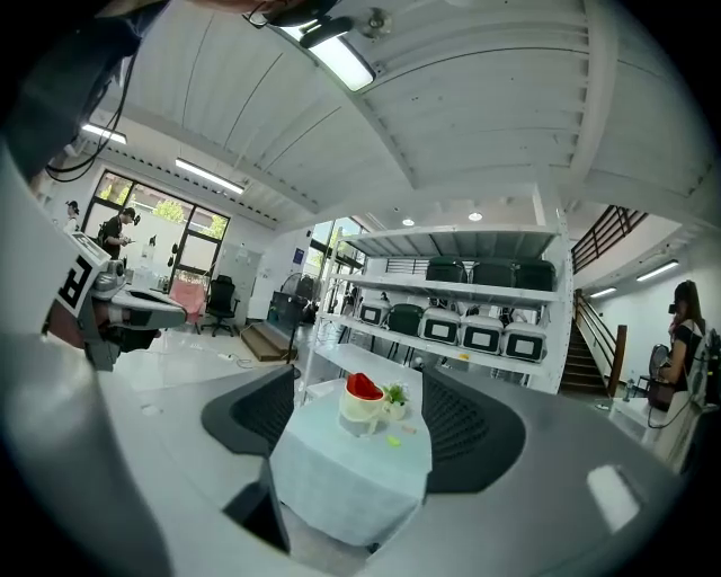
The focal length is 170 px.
Prompt: Point to any container.
Response: column 363, row 402

